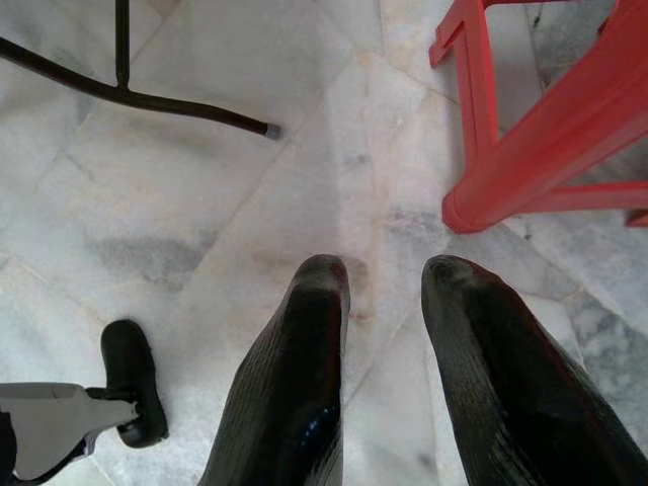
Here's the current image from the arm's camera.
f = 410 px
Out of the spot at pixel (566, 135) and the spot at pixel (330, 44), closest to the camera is the spot at pixel (566, 135).
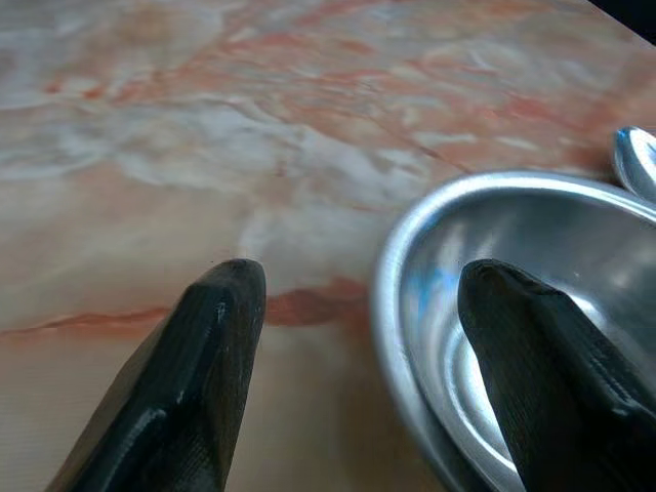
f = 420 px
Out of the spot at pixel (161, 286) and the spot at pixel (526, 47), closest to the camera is the spot at pixel (161, 286).
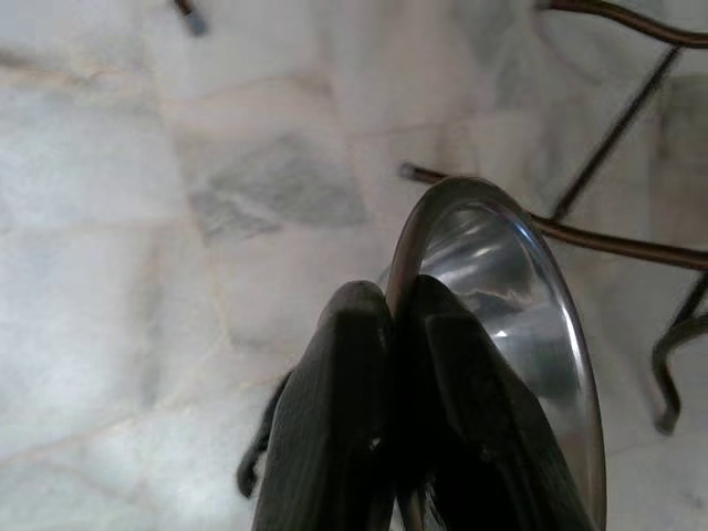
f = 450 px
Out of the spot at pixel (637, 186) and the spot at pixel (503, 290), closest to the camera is the spot at pixel (503, 290).
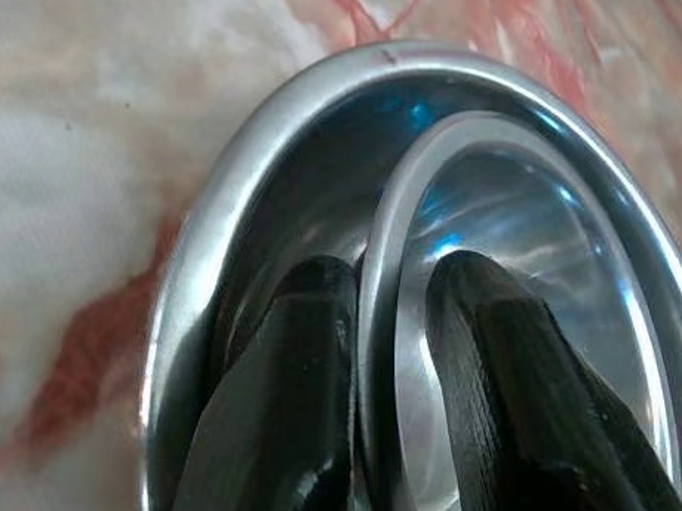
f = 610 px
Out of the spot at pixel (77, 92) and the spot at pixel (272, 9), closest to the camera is the spot at pixel (77, 92).
